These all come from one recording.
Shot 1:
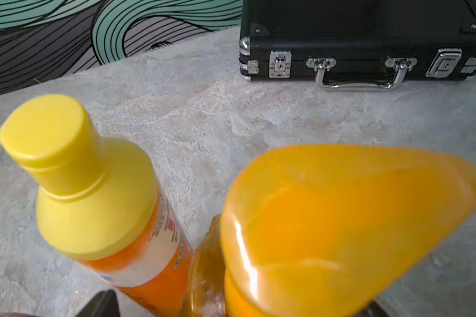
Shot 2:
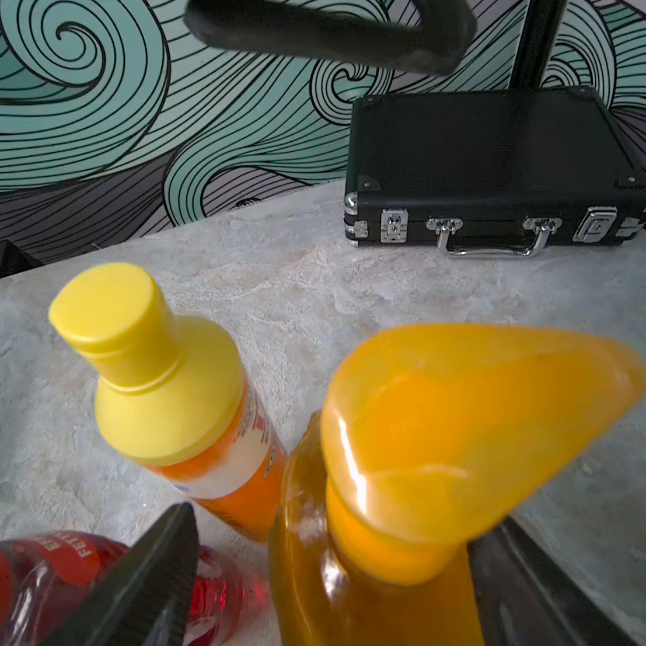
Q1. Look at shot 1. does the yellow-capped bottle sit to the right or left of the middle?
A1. left

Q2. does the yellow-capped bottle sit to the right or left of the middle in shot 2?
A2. left

